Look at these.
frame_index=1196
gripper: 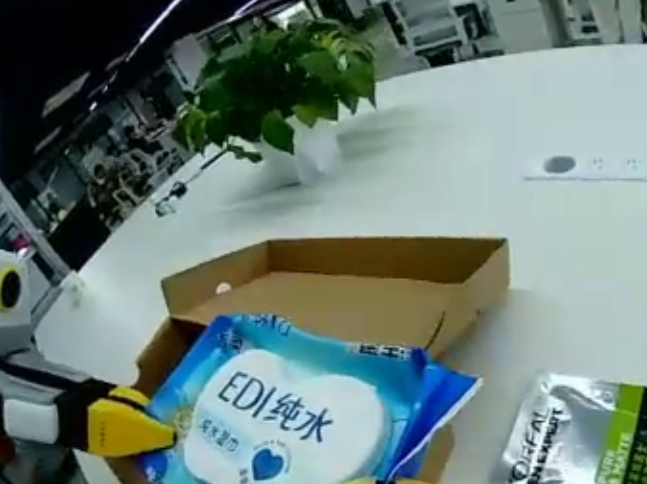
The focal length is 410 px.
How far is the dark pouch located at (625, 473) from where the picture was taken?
Roughly 15.5 centimeters.

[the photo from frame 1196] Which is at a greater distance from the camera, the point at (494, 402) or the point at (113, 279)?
The point at (113, 279).

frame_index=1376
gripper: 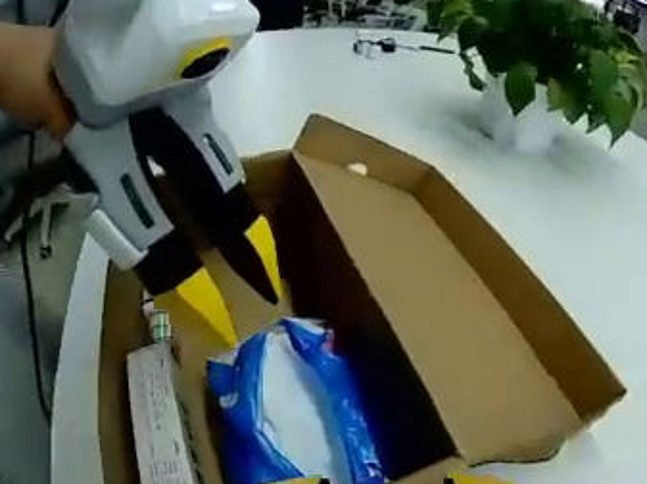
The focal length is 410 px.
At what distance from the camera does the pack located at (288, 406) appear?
Roughly 20.7 centimeters.

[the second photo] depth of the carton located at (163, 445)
Roughly 17.2 centimeters.

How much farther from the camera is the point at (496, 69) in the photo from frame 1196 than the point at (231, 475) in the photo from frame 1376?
62.2 centimeters.

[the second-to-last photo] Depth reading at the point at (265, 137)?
Roughly 60.7 centimeters.

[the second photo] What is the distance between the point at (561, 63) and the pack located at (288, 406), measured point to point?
Roughly 56.0 centimeters.

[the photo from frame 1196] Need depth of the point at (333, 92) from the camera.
Roughly 65.5 centimeters.

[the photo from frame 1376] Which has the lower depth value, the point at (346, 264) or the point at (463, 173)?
The point at (346, 264).

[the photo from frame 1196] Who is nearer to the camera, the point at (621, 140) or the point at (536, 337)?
The point at (536, 337).

